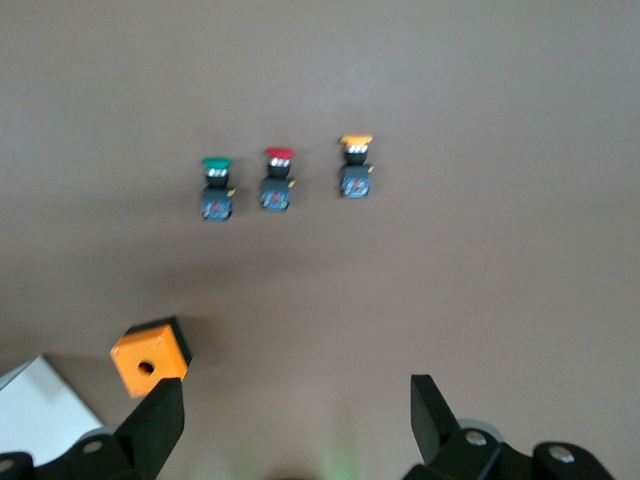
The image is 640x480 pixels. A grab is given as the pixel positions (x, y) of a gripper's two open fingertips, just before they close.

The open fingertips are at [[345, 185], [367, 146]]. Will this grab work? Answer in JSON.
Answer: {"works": false, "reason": "too_narrow"}

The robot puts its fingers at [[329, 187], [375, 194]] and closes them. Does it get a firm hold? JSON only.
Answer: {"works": true}

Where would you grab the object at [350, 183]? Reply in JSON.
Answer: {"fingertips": [[334, 166], [377, 166]]}

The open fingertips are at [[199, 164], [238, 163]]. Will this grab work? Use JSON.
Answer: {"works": true}

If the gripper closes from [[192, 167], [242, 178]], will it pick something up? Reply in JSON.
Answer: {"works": true}

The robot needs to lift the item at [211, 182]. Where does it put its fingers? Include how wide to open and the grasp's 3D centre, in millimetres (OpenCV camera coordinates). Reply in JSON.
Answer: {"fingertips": [[197, 178], [241, 173]], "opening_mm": 59, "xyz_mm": [-135, -86, 508]}

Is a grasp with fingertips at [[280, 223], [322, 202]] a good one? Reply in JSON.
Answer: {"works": false, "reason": "misses"}

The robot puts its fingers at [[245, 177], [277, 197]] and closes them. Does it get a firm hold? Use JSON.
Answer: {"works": false, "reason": "finger_hits_object"}

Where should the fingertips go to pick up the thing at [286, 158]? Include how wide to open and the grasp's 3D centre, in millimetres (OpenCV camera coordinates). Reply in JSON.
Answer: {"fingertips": [[256, 176], [301, 181]], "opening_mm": 59, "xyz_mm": [-57, -83, 514]}

